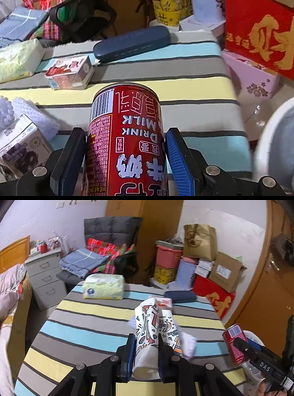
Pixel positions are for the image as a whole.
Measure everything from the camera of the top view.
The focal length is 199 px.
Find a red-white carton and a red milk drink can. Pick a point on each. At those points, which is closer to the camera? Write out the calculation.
Red-white carton: pixel (70, 71), depth ≈ 29.9 cm
Red milk drink can: pixel (126, 150), depth ≈ 9.3 cm
Compare the depths: 9.3 < 29.9
Answer: red milk drink can
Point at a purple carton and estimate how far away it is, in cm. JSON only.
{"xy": [21, 147], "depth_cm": 16.1}
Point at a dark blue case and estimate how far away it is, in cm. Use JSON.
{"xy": [130, 44], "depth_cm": 34.6}
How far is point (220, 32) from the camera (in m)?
0.809
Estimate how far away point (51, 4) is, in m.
0.785
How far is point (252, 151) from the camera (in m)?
0.169
